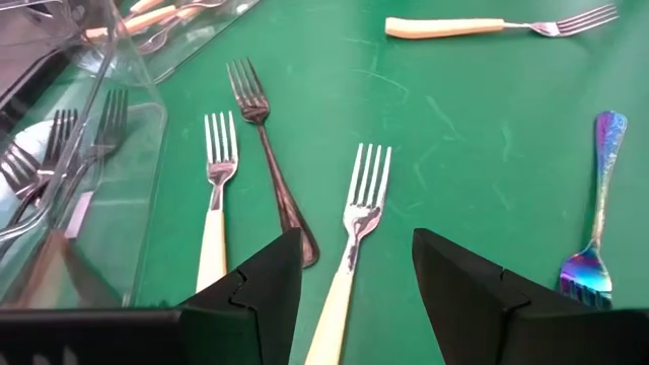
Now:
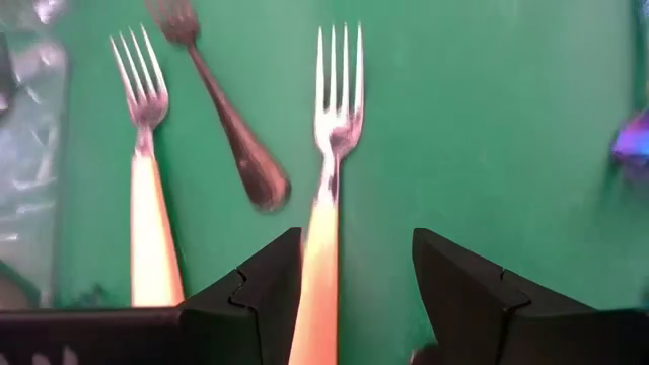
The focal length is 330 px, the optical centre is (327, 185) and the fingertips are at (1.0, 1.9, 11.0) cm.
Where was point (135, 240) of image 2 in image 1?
[199, 276]
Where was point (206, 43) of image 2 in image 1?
[272, 127]
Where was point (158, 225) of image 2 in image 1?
[219, 271]
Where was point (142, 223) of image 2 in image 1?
[206, 264]
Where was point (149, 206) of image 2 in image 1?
[213, 251]
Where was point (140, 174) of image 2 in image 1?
[209, 225]
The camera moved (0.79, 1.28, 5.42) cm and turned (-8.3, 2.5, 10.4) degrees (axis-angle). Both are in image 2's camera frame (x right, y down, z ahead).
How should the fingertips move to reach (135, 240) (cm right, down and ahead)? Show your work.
Same point in image 1: (199, 276)
Lens distortion: small
Corrected for the turn = (199, 276) rotated by (8.3, -2.5, -10.4) degrees = (201, 250)
Shift in x = 201 - 135 = 66 px
Pixels from centre = 201 - 327 = -126 px
Depth = (focal length * move right - pixels from centre * move ahead) / shift = (330 * 0.79 - (-126) * 5.42) / 66 = (260.7 - (-682.92)) / 66 = 943.62 / 66 = 14.3 cm
Right of the camera = (x - centre x) * depth / focal length = (135 - 327) * 14.3 / 330 = -8.3 cm
Down from the camera = (y - centre y) * depth / focal length = (240 - 185) * 14.3 / 330 = 2.4 cm
Offset = (right, down, depth) - fingertips = (-8.3, 2.4, 14.3) - (1.0, 1.9, 11.0) = (-9.3, 0.5, 3.3) cm
If I closed now, would that point be between the fingertips? no
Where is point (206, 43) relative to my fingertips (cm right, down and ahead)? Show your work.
Same point in image 1: (272, 127)
Lens distortion: small
Corrected for the turn = (272, 127) rotated by (8.3, -2.5, -10.4) degrees = (240, 88)
Shift in y = 88 - 43 = 45 px
Pixels from centre = 88 - 185 = -97 px
Depth = (focal length * move down - pixels from centre * move ahead) / shift = (330 * 1.28 - (-97) * 5.42) / 45 = (422.4 - (-525.74)) / 45 = 948.14 / 45 = 21.1 cm
Right of the camera: about -7.9 cm
Down from the camera: about -9.2 cm
Offset = (right, down, depth) - fingertips = (-7.9, -9.2, 21.1) - (1.0, 1.9, 11.0) = (-8.9, -11.1, 10.1) cm
If I closed now, would that point be between the fingertips? no
